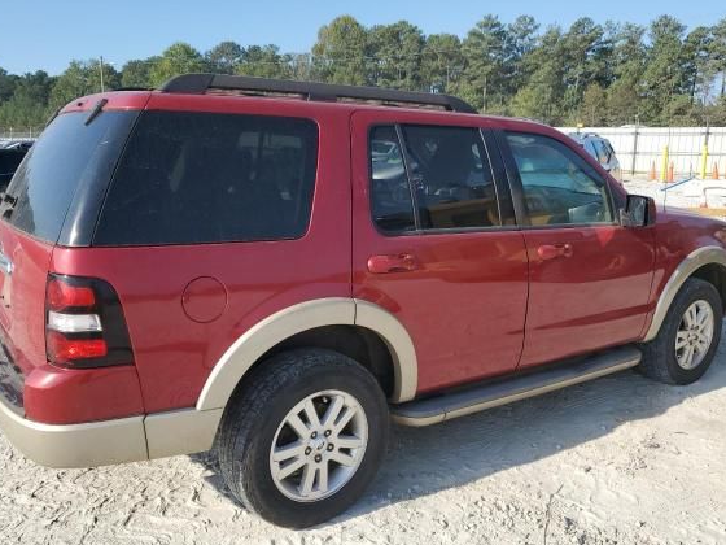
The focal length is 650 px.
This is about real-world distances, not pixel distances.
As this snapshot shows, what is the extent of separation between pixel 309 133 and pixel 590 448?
246 cm

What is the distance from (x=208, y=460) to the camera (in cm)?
354

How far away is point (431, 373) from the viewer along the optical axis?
130 inches

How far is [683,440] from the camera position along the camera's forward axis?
3.95m

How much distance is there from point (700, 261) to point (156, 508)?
3.89 metres

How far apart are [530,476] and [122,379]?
2198mm

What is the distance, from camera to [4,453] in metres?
3.63

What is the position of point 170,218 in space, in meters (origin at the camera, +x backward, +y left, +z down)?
(-2.55, 0.76, -0.21)

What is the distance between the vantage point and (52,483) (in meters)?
3.35

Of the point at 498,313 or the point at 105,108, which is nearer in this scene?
the point at 105,108

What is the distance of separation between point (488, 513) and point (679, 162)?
112 ft

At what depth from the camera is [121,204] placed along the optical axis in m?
2.47

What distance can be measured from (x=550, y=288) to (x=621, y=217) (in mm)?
780

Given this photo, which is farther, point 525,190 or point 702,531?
point 525,190

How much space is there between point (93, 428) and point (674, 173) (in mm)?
32243

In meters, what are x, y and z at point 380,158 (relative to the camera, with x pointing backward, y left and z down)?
(-3.14, -0.08, -0.55)

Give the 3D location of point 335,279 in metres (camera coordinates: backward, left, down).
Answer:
(-2.88, 0.12, 0.03)

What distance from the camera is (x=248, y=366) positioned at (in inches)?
106

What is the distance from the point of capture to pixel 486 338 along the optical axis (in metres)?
3.46

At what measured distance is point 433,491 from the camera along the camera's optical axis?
131 inches
